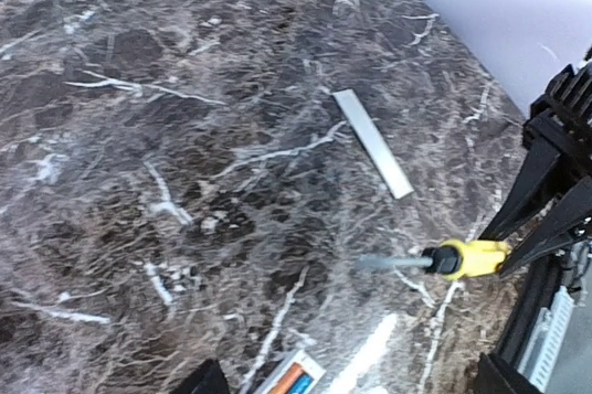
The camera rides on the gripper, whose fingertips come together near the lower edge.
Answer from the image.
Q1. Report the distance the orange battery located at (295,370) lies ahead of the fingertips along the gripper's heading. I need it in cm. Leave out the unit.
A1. 13.0

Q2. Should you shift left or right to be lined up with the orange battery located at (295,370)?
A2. left

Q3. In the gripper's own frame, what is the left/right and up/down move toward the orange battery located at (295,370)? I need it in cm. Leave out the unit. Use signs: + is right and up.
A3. [-4.3, -17.0]

